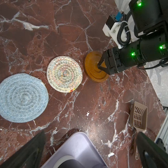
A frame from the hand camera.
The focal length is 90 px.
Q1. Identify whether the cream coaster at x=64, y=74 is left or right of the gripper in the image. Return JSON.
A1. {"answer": "left"}

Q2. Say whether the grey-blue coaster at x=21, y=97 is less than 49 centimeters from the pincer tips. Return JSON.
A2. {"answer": true}

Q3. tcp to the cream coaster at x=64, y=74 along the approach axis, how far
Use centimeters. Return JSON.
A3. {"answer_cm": 20.4}

